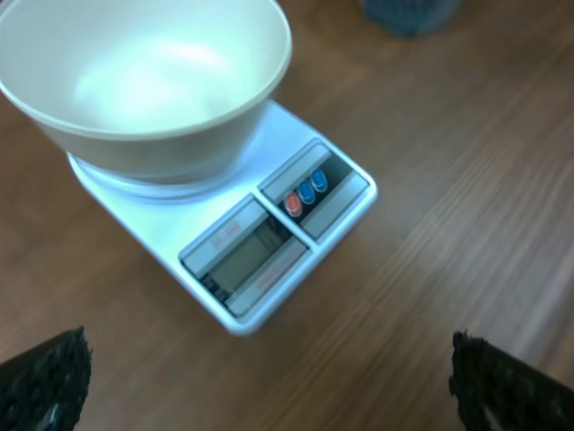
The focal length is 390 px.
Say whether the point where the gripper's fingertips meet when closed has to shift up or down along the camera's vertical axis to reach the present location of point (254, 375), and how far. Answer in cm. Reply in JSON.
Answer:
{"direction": "down", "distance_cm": 6.1}

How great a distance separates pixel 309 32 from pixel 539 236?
29.1 centimetres

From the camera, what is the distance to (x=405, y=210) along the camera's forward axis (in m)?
0.304

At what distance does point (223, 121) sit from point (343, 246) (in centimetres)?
13.3

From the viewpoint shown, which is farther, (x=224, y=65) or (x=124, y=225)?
(x=224, y=65)

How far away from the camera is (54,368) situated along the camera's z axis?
8.0 centimetres

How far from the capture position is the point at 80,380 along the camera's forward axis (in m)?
0.091

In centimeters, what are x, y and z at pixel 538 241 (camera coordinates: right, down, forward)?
(19.6, 2.0, 30.4)

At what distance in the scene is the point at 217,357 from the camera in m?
0.233

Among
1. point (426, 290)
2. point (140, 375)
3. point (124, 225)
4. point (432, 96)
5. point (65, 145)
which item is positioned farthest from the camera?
point (432, 96)

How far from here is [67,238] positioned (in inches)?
10.25

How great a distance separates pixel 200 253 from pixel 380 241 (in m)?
0.131

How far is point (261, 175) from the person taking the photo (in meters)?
0.276

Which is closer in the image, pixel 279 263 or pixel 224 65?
pixel 279 263

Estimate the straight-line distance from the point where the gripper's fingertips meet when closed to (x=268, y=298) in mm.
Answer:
144

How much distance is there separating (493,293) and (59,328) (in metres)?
0.288

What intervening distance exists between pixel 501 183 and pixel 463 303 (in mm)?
121

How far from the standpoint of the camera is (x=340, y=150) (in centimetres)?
29.9

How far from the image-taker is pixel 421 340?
25.3 centimetres

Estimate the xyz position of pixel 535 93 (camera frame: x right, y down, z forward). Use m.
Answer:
(0.252, -0.123, 0.396)

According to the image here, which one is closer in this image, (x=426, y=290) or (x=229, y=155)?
(x=229, y=155)

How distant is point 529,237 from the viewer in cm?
30.4

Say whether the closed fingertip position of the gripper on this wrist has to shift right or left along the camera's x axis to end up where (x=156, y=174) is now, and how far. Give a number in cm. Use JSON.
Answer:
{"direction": "left", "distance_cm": 7.2}

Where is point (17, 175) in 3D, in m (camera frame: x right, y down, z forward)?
(-0.201, -0.030, 0.282)

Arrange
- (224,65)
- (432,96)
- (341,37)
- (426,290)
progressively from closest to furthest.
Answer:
(426,290) → (224,65) → (432,96) → (341,37)

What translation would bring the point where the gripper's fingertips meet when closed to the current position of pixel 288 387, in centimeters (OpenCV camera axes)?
(0.4, 6.8, 13.4)

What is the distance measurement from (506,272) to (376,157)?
13.2 centimetres
